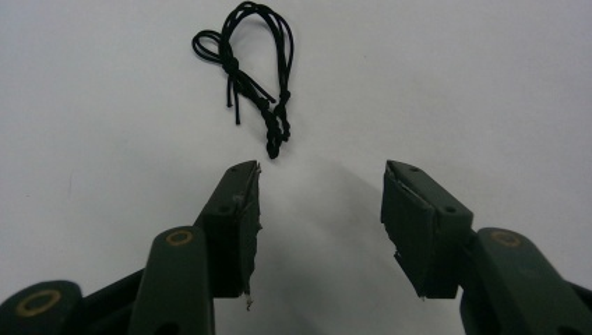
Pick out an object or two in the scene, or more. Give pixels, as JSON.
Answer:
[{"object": "cord", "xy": [252, 77]}]

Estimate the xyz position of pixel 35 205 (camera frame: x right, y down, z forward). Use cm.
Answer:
(-11.7, 1.7, 13.5)

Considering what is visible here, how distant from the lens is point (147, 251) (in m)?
0.129

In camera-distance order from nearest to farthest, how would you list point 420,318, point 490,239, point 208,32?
point 490,239 < point 420,318 < point 208,32

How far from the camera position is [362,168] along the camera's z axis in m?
0.129

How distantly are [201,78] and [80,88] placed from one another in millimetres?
59

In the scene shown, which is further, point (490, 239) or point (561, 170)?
point (561, 170)

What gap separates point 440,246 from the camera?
68mm

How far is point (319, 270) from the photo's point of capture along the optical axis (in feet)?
0.406

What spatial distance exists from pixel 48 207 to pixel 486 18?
0.214 m

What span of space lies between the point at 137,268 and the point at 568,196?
181mm

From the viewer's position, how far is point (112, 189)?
13.4 centimetres

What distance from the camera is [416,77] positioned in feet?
0.435

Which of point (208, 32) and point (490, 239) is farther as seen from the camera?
point (208, 32)

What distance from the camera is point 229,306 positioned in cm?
12.4

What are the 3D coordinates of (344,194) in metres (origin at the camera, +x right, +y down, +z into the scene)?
(0.020, 0.012, 0.127)

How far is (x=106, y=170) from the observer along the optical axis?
136mm
